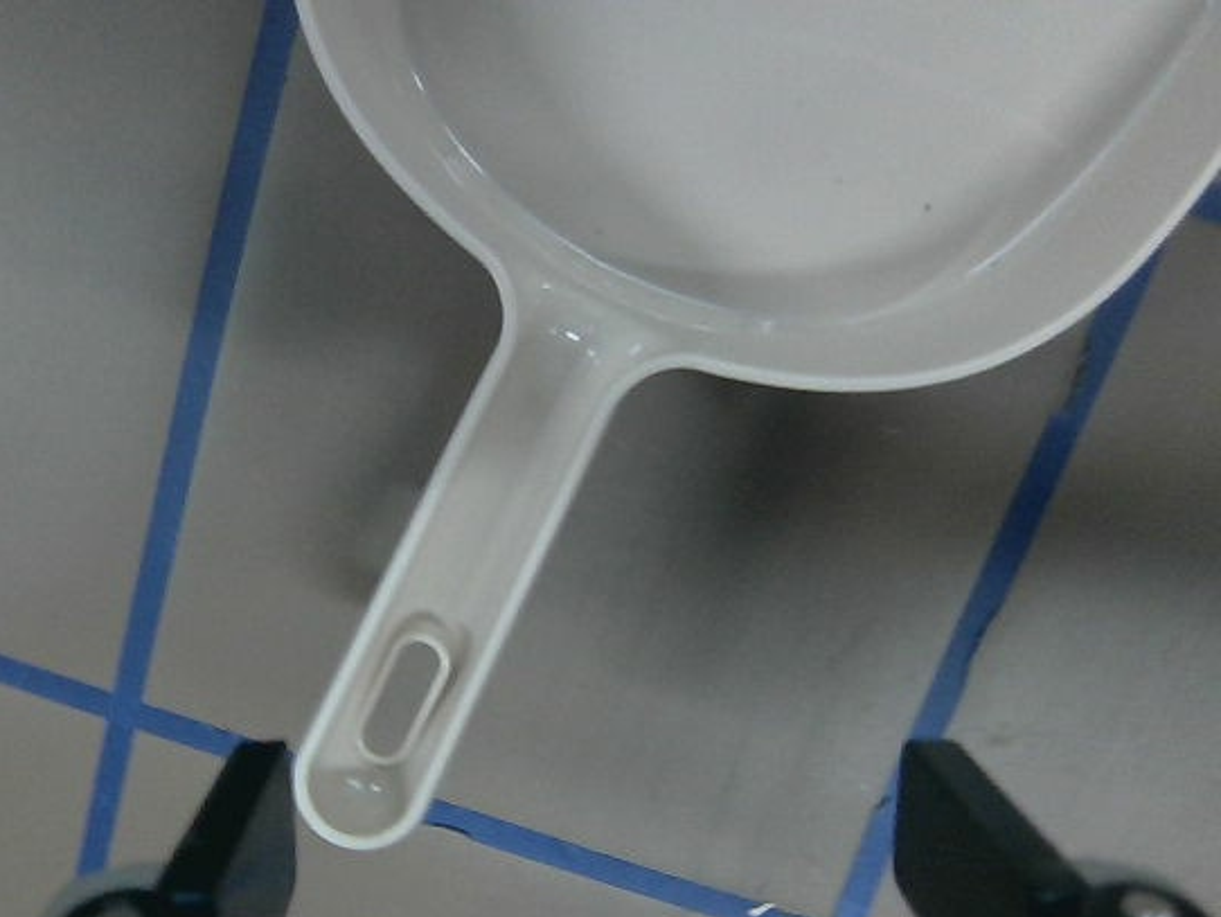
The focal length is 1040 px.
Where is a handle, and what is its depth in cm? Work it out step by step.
Position in the image: (512, 456)
Opposite edges: (348, 846), (597, 303)
Span in the image = sqrt((597 - 348)^2 + (846 - 303)^2) = 597 px
Physical span ≈ 16.0 cm
Depth = focal length * physical span / span in the image = 1040 * 16.0 / 597 = 27.9 cm
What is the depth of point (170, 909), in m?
0.100
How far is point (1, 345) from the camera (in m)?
0.314
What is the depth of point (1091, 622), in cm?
29.9
